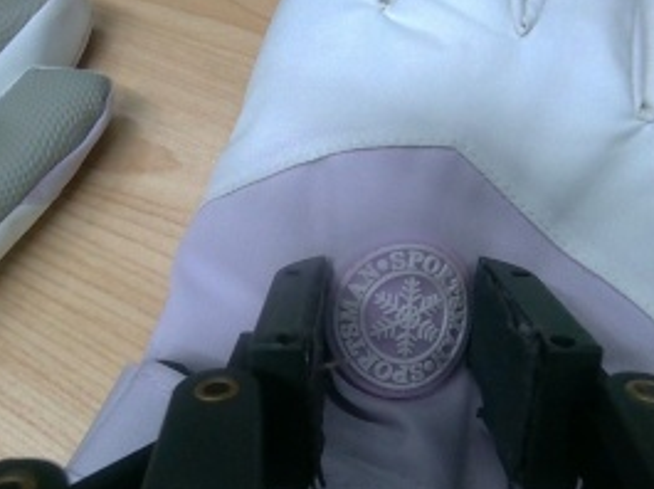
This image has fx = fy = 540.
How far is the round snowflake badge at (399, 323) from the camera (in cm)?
8.9
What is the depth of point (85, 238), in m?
0.144
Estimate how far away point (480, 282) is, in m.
0.090
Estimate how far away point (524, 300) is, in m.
0.079
